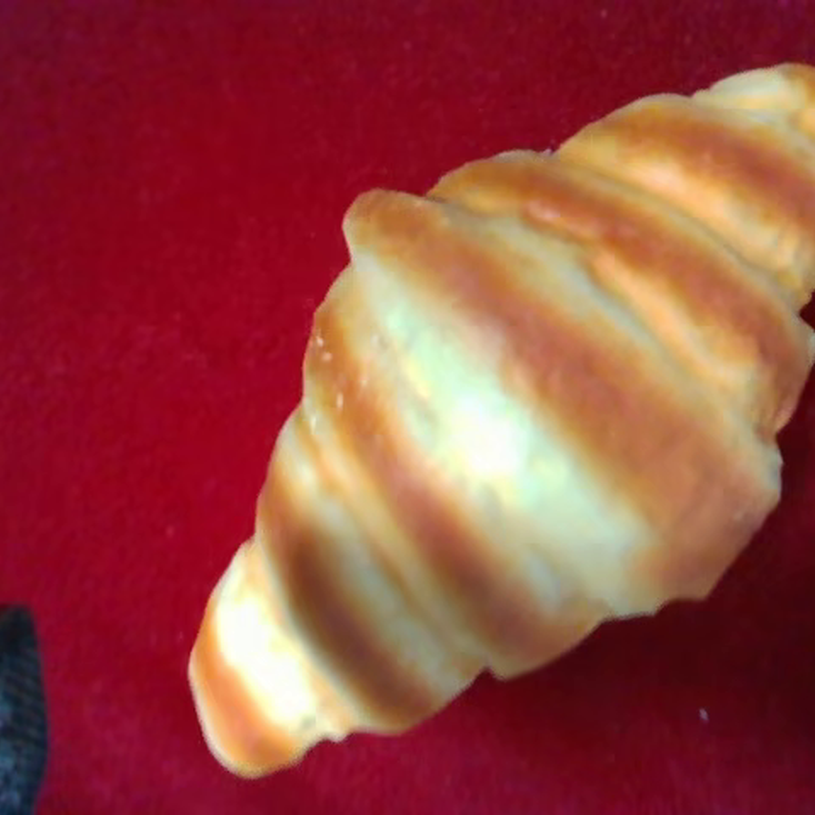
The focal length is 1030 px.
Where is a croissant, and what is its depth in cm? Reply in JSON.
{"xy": [557, 364], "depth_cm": 14.7}
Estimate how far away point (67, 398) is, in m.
0.20
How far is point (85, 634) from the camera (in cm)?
20.7
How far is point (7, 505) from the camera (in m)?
0.20
